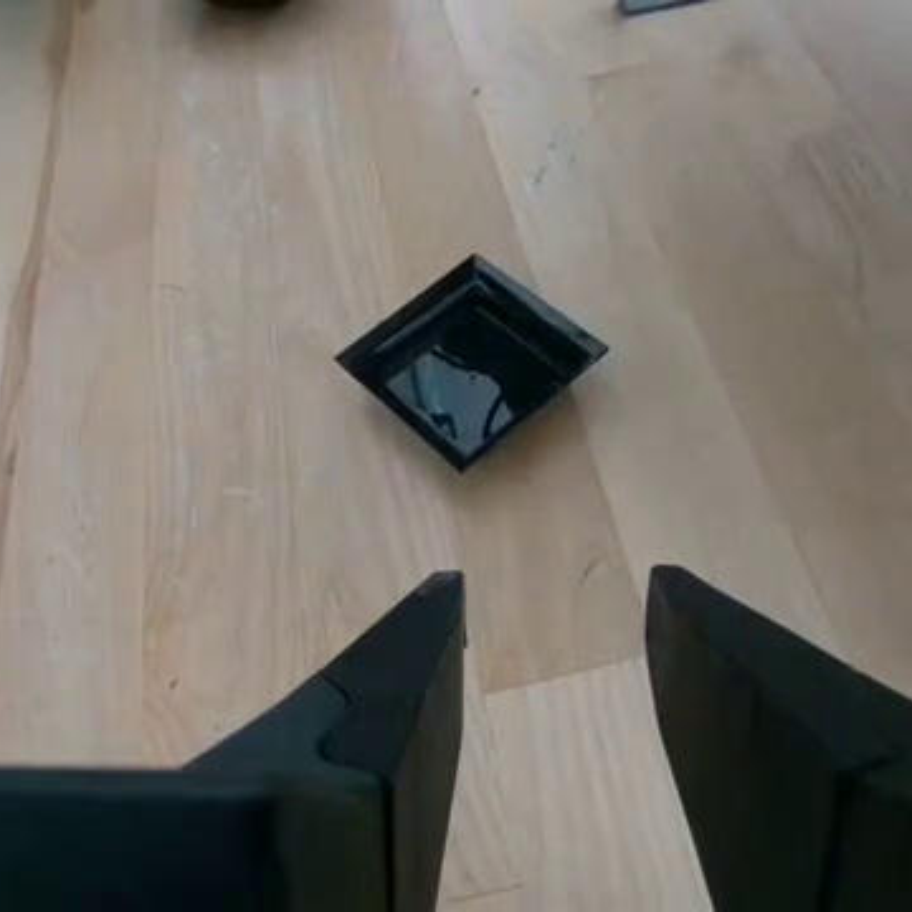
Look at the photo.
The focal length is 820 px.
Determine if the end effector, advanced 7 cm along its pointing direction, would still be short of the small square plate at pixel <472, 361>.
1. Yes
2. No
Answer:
1. Yes
